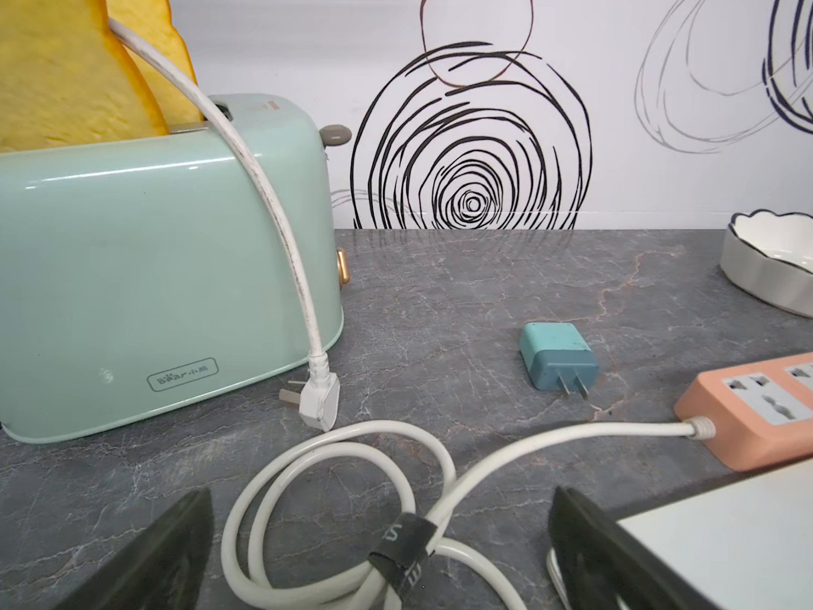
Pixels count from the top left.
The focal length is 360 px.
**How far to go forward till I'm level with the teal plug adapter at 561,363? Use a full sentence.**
For the fingertips to be even with the teal plug adapter at 561,363, the arm must advance 14.5 centimetres.

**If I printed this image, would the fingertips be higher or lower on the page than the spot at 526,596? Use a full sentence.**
In the image, the fingertips appear higher than the spot at 526,596.

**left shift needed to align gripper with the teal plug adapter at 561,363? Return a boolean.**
False

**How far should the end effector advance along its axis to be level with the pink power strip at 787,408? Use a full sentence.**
The remaining forward travel before the fingers are even with the pink power strip at 787,408 is 10.4 centimetres.

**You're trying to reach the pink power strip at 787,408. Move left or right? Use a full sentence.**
The side of the gripper that the pink power strip at 787,408 is on is the right.

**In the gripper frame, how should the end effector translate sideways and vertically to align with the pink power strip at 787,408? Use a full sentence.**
The alignment correction needed for the pink power strip at 787,408 in the gripper's frame is 24.6 centimetres right and 6.3 centimetres down.

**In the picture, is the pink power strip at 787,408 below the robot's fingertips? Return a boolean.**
False.

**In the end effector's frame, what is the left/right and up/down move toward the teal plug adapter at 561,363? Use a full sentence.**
In the gripper's own frame, pointing the fingers straight at the teal plug adapter at 561,363 calls for a shift of 12.7 centimetres right and 6.2 centimetres down.

